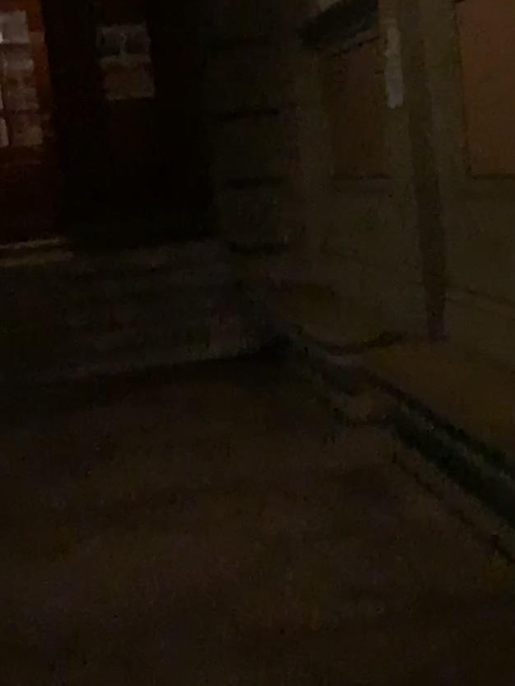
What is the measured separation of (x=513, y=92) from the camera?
190 inches

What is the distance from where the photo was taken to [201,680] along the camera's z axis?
3.70 meters

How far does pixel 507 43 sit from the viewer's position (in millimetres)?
4785

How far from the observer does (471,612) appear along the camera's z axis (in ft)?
12.9
